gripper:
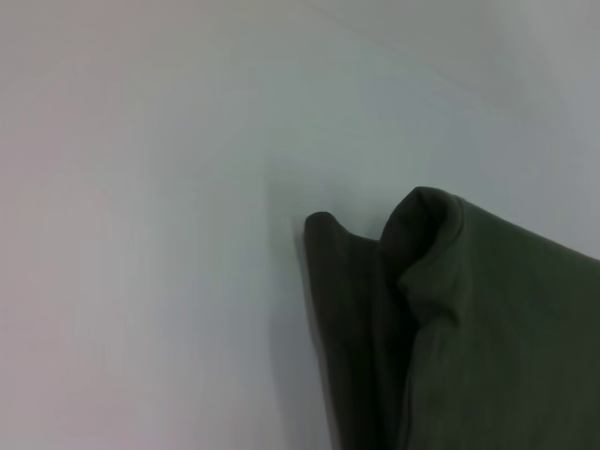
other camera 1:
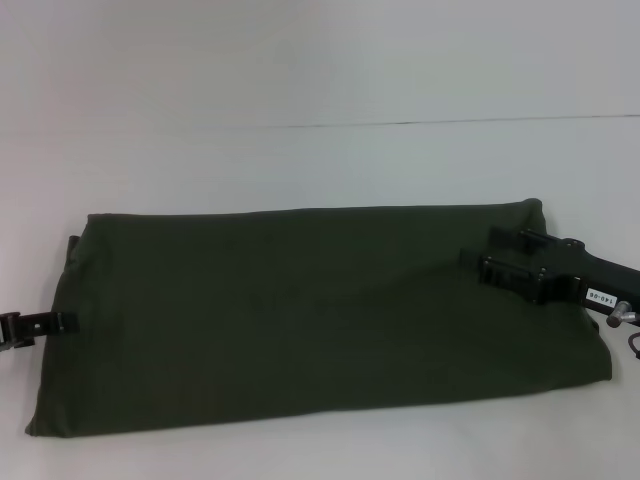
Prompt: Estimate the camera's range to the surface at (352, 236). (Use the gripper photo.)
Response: The distance from the camera to the surface at (352, 236) is 272 millimeters.

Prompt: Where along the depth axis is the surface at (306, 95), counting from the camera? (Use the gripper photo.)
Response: From where the picture was taken, the surface at (306, 95) is about 320 millimeters away.

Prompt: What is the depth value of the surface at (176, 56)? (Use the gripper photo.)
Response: The surface at (176, 56) sits 275 millimeters from the camera.

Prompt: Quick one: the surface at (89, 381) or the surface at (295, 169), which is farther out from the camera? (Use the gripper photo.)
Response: Given the surface at (295, 169) and the surface at (89, 381), the farther one from the lens is the surface at (295, 169).

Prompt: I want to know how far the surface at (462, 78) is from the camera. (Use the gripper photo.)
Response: The picture puts the surface at (462, 78) at a depth of 456 millimeters.

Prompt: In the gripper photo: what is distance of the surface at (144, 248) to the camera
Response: The distance from the camera to the surface at (144, 248) comes out to 208 millimeters.

